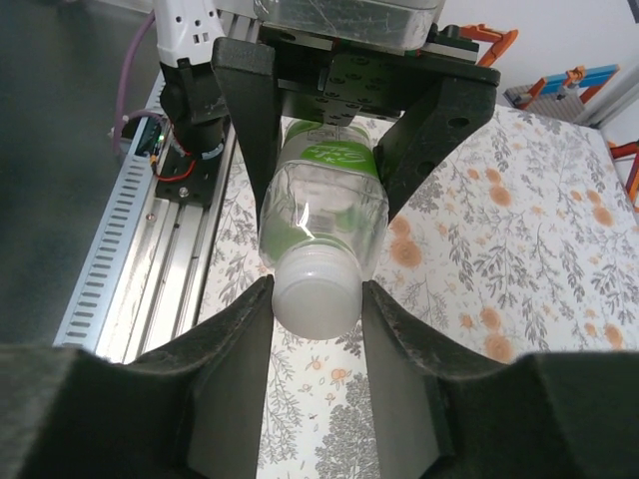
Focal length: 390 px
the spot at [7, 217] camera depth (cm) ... 44.1
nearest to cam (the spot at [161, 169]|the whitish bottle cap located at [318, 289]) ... whitish bottle cap located at [318, 289]
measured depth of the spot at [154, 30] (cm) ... 63.7
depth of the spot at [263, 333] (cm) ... 11.8
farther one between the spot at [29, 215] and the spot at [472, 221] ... spot at [472, 221]
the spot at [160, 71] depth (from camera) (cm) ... 59.3
